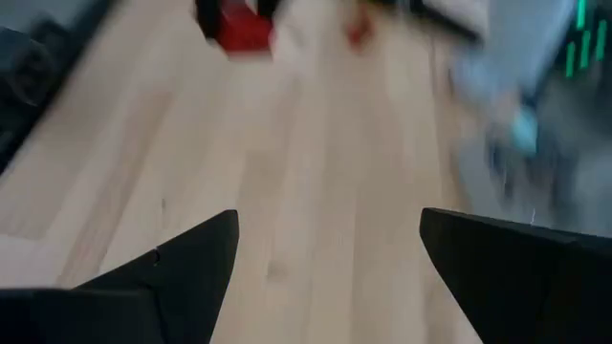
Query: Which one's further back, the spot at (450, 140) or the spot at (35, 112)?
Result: The spot at (450, 140).
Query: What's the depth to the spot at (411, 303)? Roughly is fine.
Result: About 35 centimeters.
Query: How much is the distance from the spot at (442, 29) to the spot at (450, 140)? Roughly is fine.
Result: About 29 centimeters.
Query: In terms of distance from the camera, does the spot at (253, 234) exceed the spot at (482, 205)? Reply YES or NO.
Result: NO.
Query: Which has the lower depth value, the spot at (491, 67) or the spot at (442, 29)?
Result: The spot at (491, 67).
